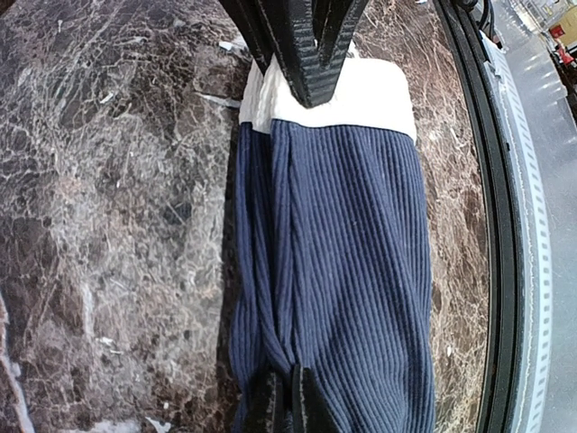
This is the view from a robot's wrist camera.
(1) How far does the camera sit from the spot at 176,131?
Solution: about 105mm
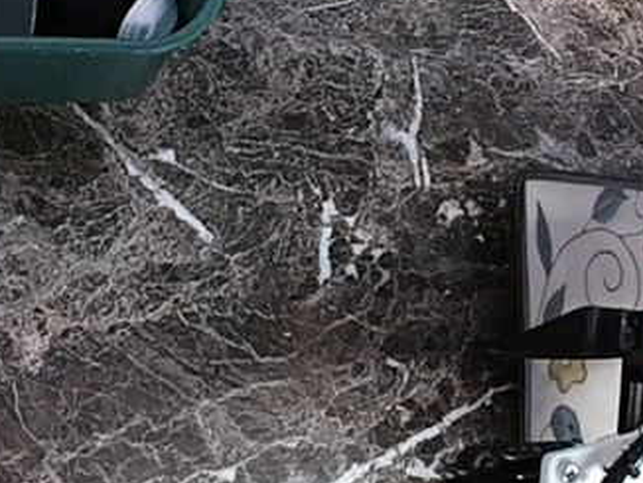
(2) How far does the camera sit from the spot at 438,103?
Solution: about 346mm
